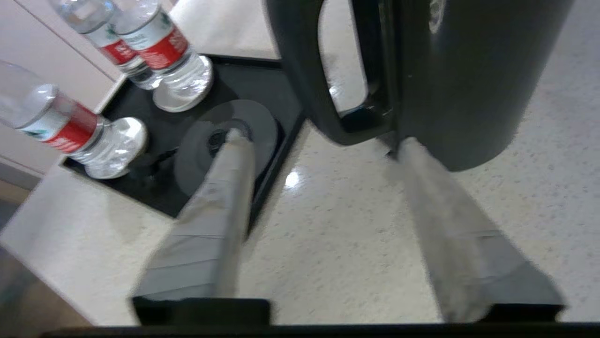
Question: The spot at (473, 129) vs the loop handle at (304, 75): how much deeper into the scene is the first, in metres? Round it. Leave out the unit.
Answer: 0.05

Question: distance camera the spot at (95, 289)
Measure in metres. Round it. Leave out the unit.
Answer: 0.35

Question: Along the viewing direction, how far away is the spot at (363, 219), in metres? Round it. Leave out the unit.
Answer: 0.28

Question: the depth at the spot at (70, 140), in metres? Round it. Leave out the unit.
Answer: 0.36

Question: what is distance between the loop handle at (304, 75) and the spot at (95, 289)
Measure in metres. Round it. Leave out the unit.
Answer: 0.36

